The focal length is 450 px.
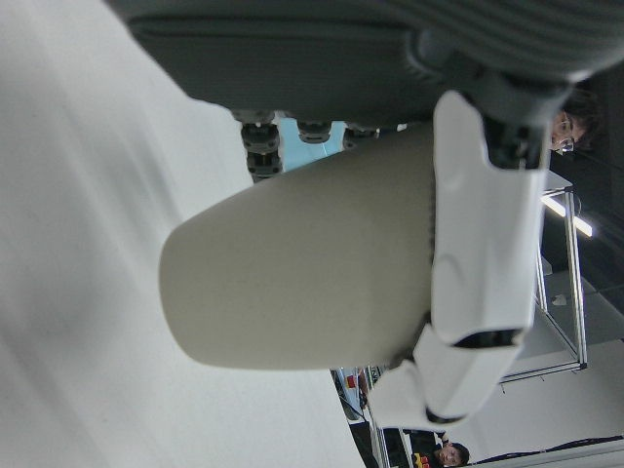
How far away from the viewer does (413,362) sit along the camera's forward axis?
0.10 metres

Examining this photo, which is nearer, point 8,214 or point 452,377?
point 452,377

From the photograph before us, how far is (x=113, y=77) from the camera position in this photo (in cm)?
26.8

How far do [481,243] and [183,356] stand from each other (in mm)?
230

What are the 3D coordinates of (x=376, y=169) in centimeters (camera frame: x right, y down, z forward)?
(1.5, -1.5, 10.4)

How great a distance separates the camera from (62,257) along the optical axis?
190 millimetres

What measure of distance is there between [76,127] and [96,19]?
0.09 meters

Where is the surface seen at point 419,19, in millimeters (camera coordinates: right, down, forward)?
(14, -29, 61)

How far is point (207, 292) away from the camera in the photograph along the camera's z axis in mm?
120

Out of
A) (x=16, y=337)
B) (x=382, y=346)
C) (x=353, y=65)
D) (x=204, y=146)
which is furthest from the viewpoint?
(x=204, y=146)

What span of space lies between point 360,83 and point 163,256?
0.08m

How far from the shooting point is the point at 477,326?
3.09 inches

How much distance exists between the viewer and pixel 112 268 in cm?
22.1

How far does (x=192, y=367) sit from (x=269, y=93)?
8.86 inches

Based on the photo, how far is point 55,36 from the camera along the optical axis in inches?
8.76

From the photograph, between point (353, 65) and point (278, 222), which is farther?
point (278, 222)

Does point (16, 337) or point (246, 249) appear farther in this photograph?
point (16, 337)

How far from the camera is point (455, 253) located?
0.08 meters

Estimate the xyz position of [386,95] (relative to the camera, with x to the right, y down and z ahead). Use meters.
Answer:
(0.014, -0.026, 0.086)

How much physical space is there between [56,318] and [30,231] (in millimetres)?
36

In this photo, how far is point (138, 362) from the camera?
0.733ft

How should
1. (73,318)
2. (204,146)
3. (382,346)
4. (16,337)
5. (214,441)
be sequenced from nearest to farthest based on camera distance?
(382,346) → (16,337) → (73,318) → (214,441) → (204,146)

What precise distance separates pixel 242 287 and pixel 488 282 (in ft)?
0.20
